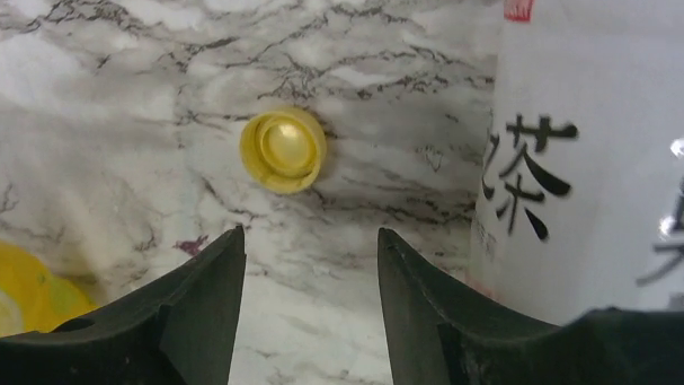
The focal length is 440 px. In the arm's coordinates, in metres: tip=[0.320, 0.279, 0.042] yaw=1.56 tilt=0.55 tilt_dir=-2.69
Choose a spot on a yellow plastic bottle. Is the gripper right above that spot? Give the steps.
Yellow plastic bottle: pixel (21, 298)
Going straight down, the gripper lands at: (330, 207)
Error right in the picture ≈ -0.113 m
Error up in the picture ≈ -0.029 m
Picture right, in the arm's axes = (cos(yaw), sin(yaw)) = (cos(1.56), sin(1.56)) = (0.011, 1.000)
Picture up, in the arm's axes = (-sin(yaw), cos(yaw)) = (-1.000, 0.011)
Move = error right × picture right + error up × picture up = -0.113 × (0.011, 1.000) + (-0.029) × (-1.000, 0.011) = (0.028, -0.113) m
Goal = tip + move = (0.320, 0.279) + (0.028, -0.113) = (0.348, 0.166) m
Length of the move = √(0.028² + (-0.113)²) = 0.116 m
Lined up (within 0.02 m)? 0.116 ≥ 0.02, so no
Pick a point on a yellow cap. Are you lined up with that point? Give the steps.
Yellow cap: pixel (282, 148)
Going straight down, the gripper lands at: (330, 207)
Error right in the picture ≈ -0.017 m
Error up in the picture ≈ 0.024 m
Picture right, in the arm's axes = (cos(yaw), sin(yaw)) = (cos(1.56), sin(1.56)) = (0.011, 1.000)
Picture up, in the arm's axes = (-sin(yaw), cos(yaw)) = (-1.000, 0.011)
Move = error right × picture right + error up × picture up = -0.017 × (0.011, 1.000) + 0.024 × (-1.000, 0.011) = (-0.024, -0.017) m
Goal = tip + move = (0.320, 0.279) + (-0.024, -0.017) = (0.296, 0.262) m
Length of the move = √((-0.024)² + (-0.017)²) = 0.029 m
Lined up (within 0.02 m)? 0.029 ≥ 0.02, so no
